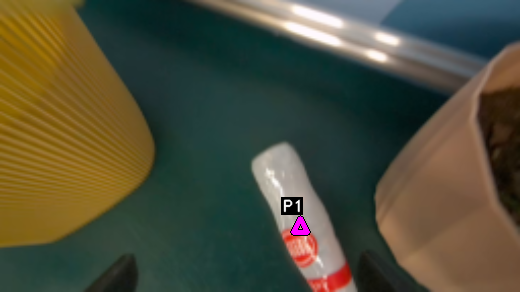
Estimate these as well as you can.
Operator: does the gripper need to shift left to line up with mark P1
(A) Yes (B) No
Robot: B
